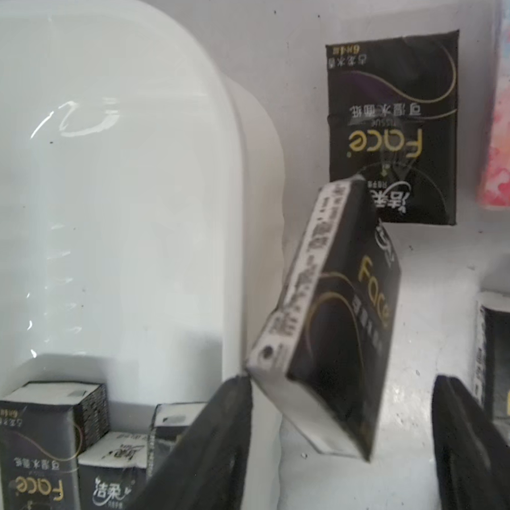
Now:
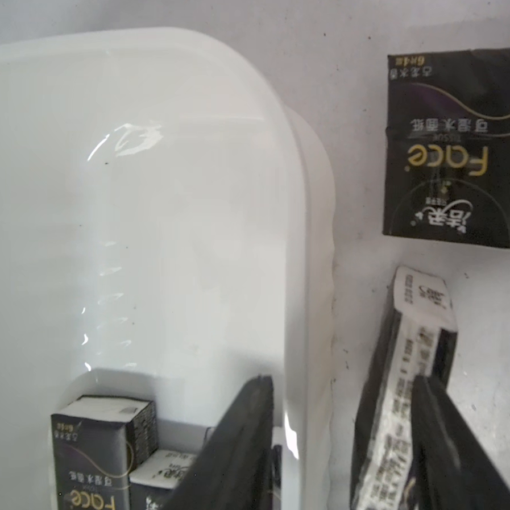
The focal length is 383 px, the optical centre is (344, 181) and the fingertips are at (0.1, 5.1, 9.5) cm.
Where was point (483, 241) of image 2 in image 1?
[422, 220]
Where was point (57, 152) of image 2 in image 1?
out of view
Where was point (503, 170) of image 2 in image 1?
[437, 150]
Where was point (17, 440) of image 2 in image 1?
out of view
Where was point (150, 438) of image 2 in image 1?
[101, 421]
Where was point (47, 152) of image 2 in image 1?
out of view
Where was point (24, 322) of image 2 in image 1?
out of view
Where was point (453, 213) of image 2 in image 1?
[393, 194]
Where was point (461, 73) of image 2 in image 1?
[394, 60]
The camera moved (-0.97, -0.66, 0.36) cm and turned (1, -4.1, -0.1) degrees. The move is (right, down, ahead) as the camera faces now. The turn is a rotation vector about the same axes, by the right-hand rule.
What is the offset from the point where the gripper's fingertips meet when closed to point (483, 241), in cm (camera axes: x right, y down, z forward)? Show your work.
Match in image 1: (422, 220)
Lens distortion: small
With the camera's turn undone = (422, 220) rotated by (-1, 4.1, 0.1) degrees = (451, 228)
Disparity in x = 451 − 483 = -32 px
Pixels from centre = 451 − 344 = 107 px
Depth = (focal length × move right − pixels from centre × move ahead) / disparity = (383 × (-0.97) − 107 × 0.36) / (-32) = (-371.51 − 38.52) / (-32) = -410.03 / (-32) = 12.8 cm
Right of the camera = (x − centre x) × depth / focal length = (483 − 344) × 12.8 / 383 = 4.6 cm
Down from the camera = (y − centre y) × depth / focal length = (241 − 181) × 12.8 / 383 = 2.0 cm
From the fingertips = (right, down, depth) − fingertips = (4.6, 2.0, 12.8) − (0.1, 5.1, 9.5) = (4.5, -3.1, 3.3) cm
Between the fingers? no
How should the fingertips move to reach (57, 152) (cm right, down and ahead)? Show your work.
Match in image 1: out of view, so can't triangulate
Estimated depth ≈ 18.8 cm
Right of the camera = (x − centre x) × depth / focal length = (57 − 344) × 18.8 / 383 = -14.1 cm
Down from the camera = (y − centre y) × depth / focal length = (152 − 181) × 18.8 / 383 = -1.4 cm
From the fingertips = (right, down, depth) − fingertips = (-14.1, -1.4, 18.8) − (0.1, 5.1, 9.5) = (-14.2, -6.5, 9.3) cm
Between the fingers? no
